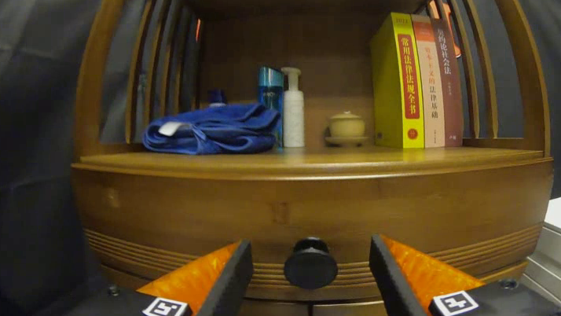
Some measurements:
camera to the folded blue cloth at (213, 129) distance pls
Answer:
The camera is 0.32 m from the folded blue cloth at (213, 129).
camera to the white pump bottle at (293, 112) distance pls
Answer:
The camera is 0.54 m from the white pump bottle at (293, 112).
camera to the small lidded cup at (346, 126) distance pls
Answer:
The camera is 0.49 m from the small lidded cup at (346, 126).
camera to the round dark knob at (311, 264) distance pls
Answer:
The camera is 0.18 m from the round dark knob at (311, 264).
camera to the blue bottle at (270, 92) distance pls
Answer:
The camera is 0.52 m from the blue bottle at (270, 92).
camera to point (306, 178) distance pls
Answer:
The camera is 0.21 m from point (306, 178).
